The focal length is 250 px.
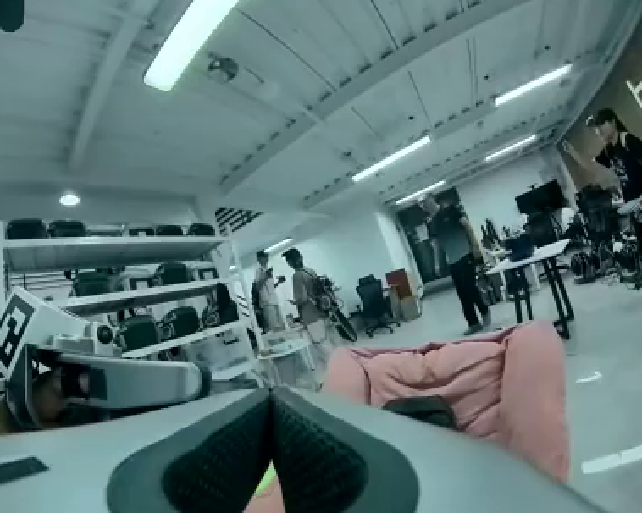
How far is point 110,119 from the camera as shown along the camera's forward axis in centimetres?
160.7

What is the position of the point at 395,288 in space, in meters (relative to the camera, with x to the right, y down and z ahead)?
(1.522, 0.643, 5.193)

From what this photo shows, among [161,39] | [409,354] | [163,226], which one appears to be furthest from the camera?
[163,226]

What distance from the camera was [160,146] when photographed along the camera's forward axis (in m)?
2.234

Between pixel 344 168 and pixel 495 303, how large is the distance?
3.357 m

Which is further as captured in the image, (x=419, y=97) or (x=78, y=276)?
(x=419, y=97)

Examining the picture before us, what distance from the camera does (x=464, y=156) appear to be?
518.6 cm

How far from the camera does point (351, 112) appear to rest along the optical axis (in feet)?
9.726

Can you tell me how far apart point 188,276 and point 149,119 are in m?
1.541

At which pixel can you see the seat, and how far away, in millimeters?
(481,383), 523 millimeters

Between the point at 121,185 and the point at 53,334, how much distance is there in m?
2.910

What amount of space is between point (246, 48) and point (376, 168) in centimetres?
252.5

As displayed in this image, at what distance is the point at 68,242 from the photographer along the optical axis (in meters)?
1.267

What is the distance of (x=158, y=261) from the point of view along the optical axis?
234.0 cm

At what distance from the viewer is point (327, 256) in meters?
5.806

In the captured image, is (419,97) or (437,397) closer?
(437,397)

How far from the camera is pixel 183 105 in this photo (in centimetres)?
190.4

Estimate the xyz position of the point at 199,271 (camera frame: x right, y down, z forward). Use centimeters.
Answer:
(-118.6, 14.7, 230.5)
